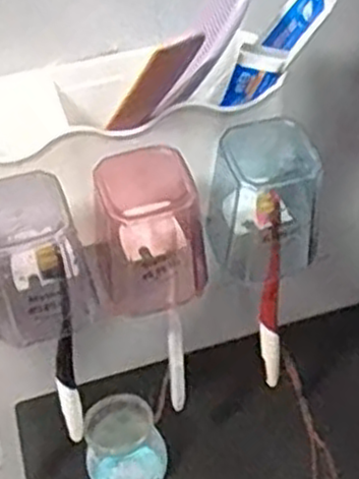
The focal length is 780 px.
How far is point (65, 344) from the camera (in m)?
0.527
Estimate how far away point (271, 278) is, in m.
0.555
